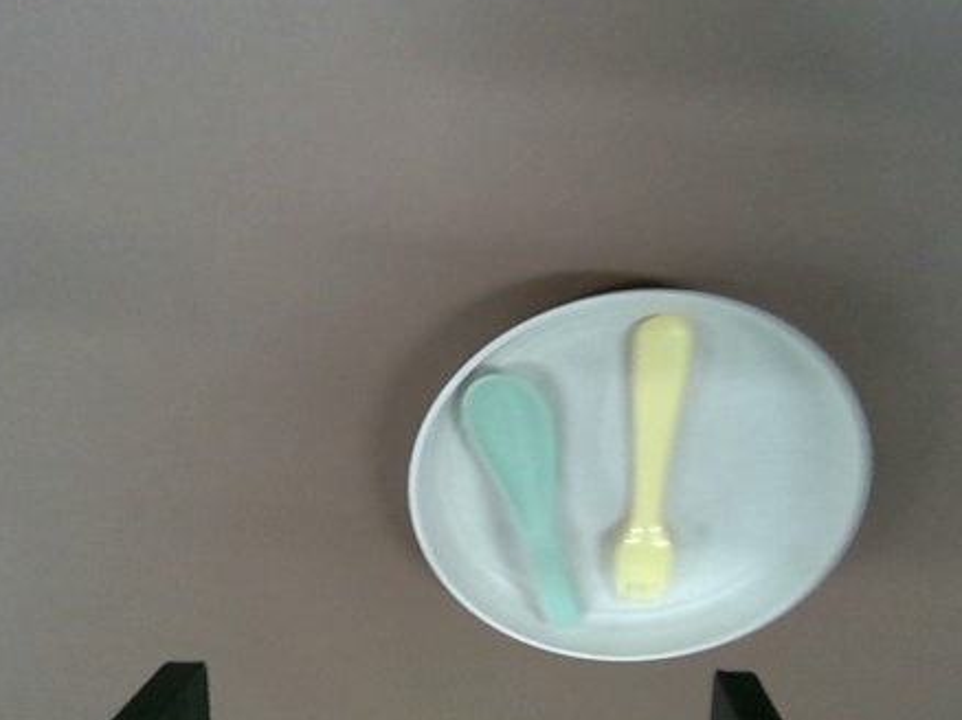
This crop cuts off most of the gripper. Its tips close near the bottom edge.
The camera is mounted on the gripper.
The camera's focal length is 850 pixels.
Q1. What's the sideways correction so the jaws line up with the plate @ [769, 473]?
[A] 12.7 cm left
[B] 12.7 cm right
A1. B

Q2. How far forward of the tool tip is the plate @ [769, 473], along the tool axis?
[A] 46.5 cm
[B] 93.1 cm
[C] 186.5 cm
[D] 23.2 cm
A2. D

